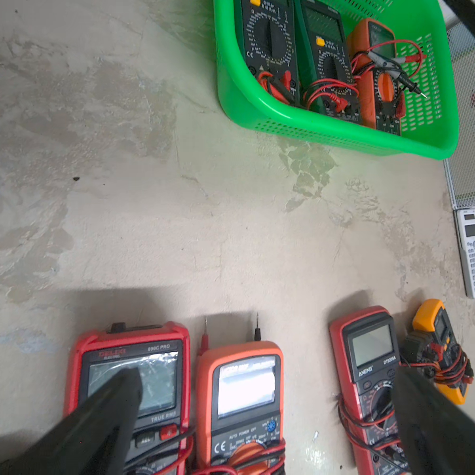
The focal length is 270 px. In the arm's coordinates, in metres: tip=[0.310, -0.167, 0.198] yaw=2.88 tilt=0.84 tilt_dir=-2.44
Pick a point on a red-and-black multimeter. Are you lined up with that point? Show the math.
Red-and-black multimeter: pixel (152, 348)
Spot straight below the gripper: (176, 329)
Error right in the image ~ -0.017 m
Error up in the image ~ -0.012 m
Image right, in the arm's axes = (cos(yaw), sin(yaw)) = (cos(2.88), sin(2.88)) = (-0.966, 0.259)
Image up, in the arm's axes = (-sin(yaw), cos(yaw)) = (-0.259, -0.966)
Move = error right * image right + error up * image up = -0.017 * (-0.966, 0.259) + (-0.012) * (-0.259, -0.966) = (0.020, 0.007) m
Target = tip + move = (0.310, -0.167) + (0.020, 0.007) = (0.330, -0.160) m
Length of the move = sqrt(0.020**2 + 0.007**2) = 0.021 m
Lined up (within 0.02 m)? 0.021 >= 0.02, so no
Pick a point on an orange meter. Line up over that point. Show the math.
Orange meter: pixel (240, 371)
Spot straight below the gripper: (176, 329)
Error right in the image ~ 0.057 m
Error up in the image ~ -0.038 m
Image right, in the arm's axes = (cos(yaw), sin(yaw)) = (cos(2.88), sin(2.88)) = (-0.966, 0.259)
Image up, in the arm's axes = (-sin(yaw), cos(yaw)) = (-0.259, -0.966)
Move = error right * image right + error up * image up = 0.057 * (-0.966, 0.259) + (-0.038) * (-0.259, -0.966) = (-0.045, 0.051) m
Target = tip + move = (0.310, -0.167) + (-0.045, 0.051) = (0.265, -0.116) m
Length of the move = sqrt((-0.045)**2 + 0.051**2) = 0.068 m
Lined up before moving (within 0.02 m)? 0.068 >= 0.02, so no
